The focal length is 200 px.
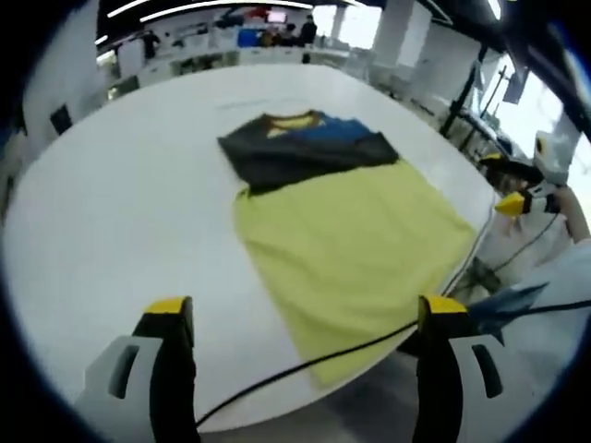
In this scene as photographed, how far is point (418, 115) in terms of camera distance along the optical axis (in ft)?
10.284

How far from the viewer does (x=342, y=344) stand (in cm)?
15.9

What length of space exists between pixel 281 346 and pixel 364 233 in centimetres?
16.6

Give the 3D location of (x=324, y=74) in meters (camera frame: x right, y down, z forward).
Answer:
(0.103, -0.706, 0.787)

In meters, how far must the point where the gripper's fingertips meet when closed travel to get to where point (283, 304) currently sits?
0.066

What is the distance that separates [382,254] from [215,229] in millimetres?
206

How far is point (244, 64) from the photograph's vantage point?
165.0 cm

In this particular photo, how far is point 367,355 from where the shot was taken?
15.4 centimetres

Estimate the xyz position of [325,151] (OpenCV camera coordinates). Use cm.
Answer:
(3.8, -11.2, 32.8)

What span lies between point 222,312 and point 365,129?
0.449 meters

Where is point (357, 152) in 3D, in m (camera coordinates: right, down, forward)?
(0.101, -0.119, 0.345)

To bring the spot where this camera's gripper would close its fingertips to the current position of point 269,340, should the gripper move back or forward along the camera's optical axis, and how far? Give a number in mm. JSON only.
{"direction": "forward", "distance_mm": 30}

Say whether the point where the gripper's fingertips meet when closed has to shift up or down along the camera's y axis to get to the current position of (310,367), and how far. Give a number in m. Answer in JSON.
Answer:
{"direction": "down", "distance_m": 0.090}

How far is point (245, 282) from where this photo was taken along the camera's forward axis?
185mm

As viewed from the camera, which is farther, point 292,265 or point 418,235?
point 418,235

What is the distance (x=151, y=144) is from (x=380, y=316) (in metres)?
0.490

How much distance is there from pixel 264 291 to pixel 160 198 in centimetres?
19.9

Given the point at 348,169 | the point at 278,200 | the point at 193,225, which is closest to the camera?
the point at 193,225

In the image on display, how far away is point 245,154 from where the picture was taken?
28.6 cm

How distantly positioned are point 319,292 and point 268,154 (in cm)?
21.2

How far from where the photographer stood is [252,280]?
18.8 cm

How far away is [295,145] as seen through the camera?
0.327 metres

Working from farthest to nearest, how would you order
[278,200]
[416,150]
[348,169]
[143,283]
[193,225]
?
[416,150]
[348,169]
[278,200]
[193,225]
[143,283]

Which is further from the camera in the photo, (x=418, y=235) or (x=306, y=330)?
(x=418, y=235)

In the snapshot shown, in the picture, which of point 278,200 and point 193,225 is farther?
point 278,200

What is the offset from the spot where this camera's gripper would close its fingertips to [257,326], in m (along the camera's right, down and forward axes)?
(-0.041, 0.053, 0.036)

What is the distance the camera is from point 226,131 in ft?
1.126
